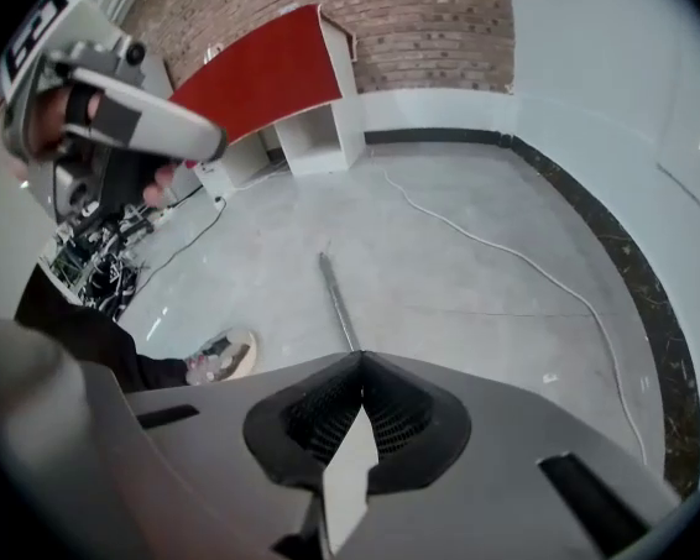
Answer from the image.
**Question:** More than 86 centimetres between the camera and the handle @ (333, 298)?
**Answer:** No.

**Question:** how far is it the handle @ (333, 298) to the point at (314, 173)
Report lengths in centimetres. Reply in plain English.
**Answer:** About 76.7 centimetres.

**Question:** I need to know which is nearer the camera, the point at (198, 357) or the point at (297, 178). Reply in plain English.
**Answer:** the point at (198, 357)

